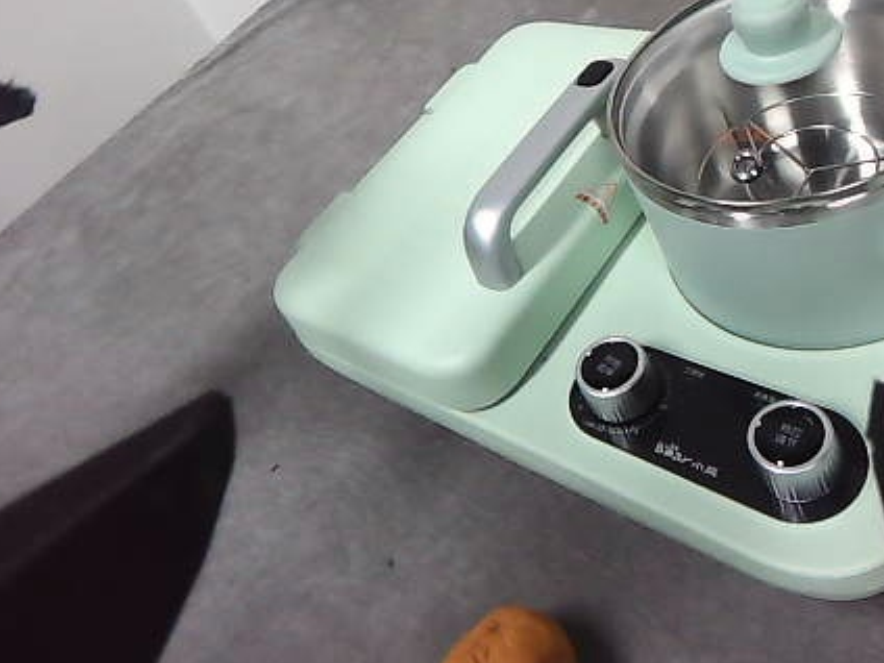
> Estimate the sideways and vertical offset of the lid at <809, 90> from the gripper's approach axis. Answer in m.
You'd move 0.107 m to the right and 0.029 m down.
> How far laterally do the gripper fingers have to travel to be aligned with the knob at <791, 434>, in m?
I'd say 0.091 m to the right.
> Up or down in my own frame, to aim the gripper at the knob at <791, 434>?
Move the gripper down.
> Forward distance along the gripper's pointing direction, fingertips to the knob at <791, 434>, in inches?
It's 7.7 in.
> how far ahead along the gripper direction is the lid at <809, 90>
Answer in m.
0.273 m.
